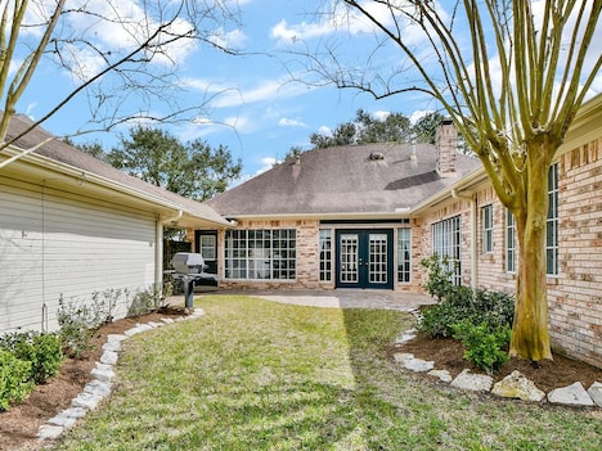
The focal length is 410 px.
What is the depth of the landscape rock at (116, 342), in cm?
554.3
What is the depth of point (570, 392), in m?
3.359
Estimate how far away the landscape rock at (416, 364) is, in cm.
441.4
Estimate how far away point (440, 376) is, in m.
4.035
